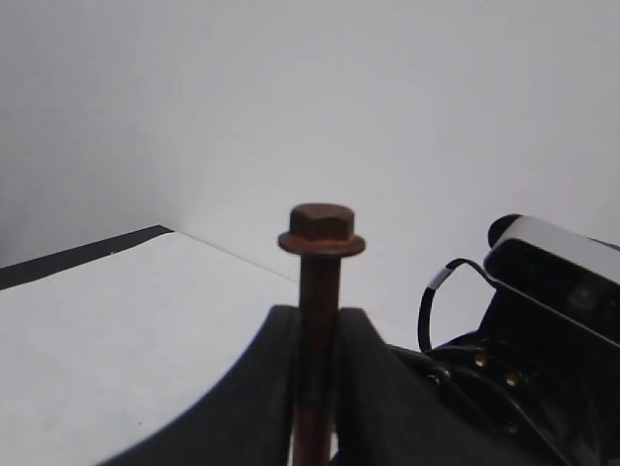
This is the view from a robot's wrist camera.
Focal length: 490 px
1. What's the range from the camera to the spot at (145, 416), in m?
0.411 m
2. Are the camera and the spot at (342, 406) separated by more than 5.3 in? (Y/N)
N
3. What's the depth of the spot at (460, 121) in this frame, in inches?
23.8 in
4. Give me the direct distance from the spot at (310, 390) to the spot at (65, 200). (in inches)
33.3 in
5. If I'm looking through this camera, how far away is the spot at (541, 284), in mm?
185 mm
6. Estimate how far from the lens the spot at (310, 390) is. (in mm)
119 mm
